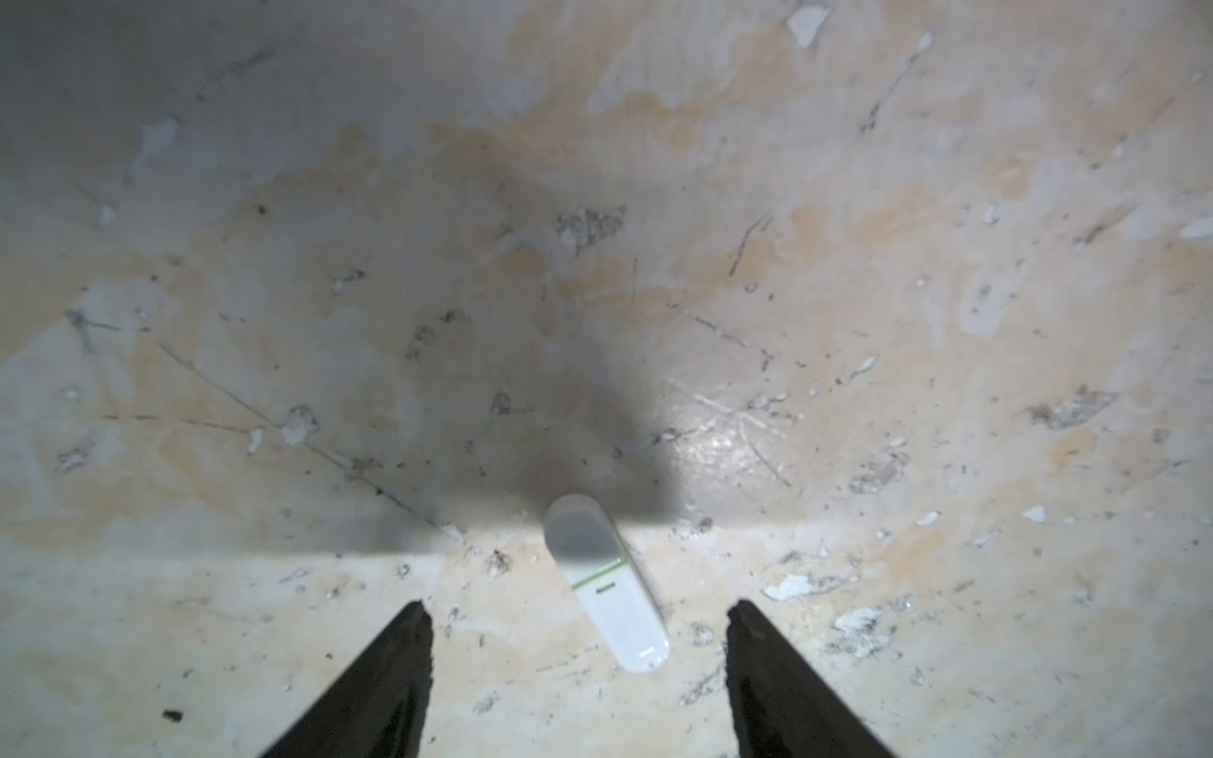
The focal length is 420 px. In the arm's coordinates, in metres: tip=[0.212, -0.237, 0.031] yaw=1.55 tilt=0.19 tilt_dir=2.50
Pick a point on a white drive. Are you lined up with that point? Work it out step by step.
White drive: pixel (606, 585)
Going straight down, the gripper lands at: (587, 573)
Offset right in the image ≈ 0.004 m
Offset up in the image ≈ -0.004 m
Image right, in the arm's axes = (cos(yaw), sin(yaw)) = (cos(1.55), sin(1.55)) = (0.021, 1.000)
Image up, in the arm's axes = (-sin(yaw), cos(yaw)) = (-1.000, 0.021)
Move = offset right * image right + offset up * image up = 0.004 * (0.021, 1.000) + (-0.004) * (-1.000, 0.021) = (0.004, 0.004) m
Target = tip + move = (0.212, -0.237) + (0.004, 0.004) = (0.216, -0.233) m
Distance to move = sqrt(0.004^2 + 0.004^2) = 0.006 m
Lined up (within 0.02 m)? 0.006 < 0.02, so yes
